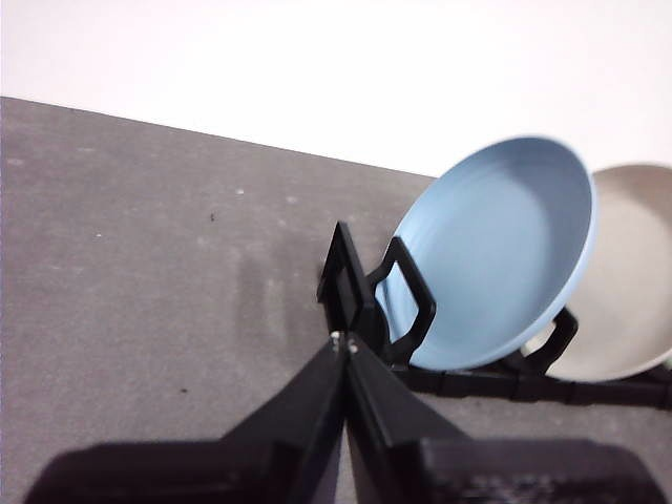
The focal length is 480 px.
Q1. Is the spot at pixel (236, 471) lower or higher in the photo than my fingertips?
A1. lower

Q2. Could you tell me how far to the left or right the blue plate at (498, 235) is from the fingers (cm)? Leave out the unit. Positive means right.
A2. 12.6

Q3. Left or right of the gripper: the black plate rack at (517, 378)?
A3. right

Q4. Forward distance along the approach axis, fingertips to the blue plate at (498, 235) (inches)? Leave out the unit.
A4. 10.0

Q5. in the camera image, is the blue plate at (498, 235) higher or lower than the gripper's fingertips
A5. higher

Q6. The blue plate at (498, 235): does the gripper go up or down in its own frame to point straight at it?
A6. down

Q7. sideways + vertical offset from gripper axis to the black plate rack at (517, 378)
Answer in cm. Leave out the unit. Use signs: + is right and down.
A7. (13.9, 15.8)

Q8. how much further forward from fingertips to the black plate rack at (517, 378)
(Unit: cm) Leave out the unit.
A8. 21.1

